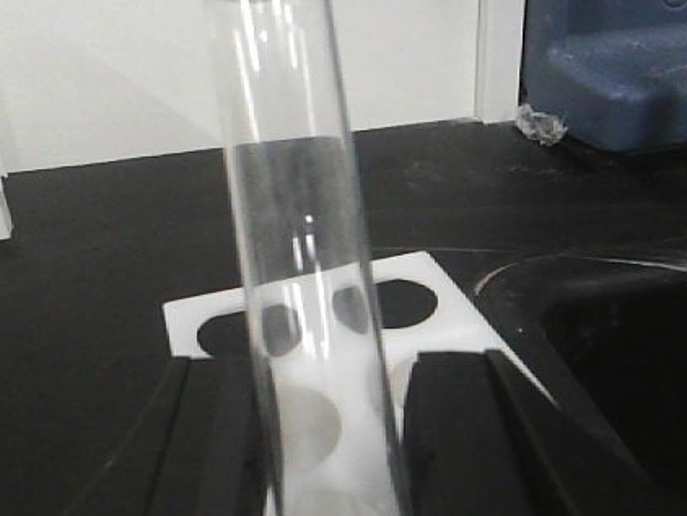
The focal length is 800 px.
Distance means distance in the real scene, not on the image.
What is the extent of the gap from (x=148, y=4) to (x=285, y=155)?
1.319 feet

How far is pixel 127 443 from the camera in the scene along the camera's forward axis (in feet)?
0.298

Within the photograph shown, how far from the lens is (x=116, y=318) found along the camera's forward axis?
354 mm

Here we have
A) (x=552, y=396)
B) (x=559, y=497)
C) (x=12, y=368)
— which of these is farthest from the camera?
(x=12, y=368)

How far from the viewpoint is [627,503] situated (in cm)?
7.6

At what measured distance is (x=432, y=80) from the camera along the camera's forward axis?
20.72 inches

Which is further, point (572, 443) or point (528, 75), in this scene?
point (528, 75)

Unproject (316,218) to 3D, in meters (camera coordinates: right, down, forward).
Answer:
(-0.003, -0.005, 0.103)

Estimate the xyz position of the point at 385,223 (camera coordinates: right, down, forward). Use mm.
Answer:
(22, -18, 420)

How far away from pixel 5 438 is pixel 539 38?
37.3cm

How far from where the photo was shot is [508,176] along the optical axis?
0.462 m

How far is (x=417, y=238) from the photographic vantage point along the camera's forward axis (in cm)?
40.5

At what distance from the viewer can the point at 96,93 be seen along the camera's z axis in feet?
1.584

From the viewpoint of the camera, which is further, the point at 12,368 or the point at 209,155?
the point at 209,155

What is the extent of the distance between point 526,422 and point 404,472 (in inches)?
0.66

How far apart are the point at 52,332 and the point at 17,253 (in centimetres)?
8.0

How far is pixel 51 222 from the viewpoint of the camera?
43.4cm

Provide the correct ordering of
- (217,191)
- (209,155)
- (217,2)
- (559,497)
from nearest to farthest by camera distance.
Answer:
(559,497) → (217,2) → (217,191) → (209,155)

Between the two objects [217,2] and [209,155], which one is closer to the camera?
[217,2]

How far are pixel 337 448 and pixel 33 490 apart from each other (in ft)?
0.664

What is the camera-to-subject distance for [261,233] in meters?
0.103

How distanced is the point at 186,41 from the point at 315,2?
40.0 centimetres

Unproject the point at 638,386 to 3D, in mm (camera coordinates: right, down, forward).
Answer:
(139, 60, 391)
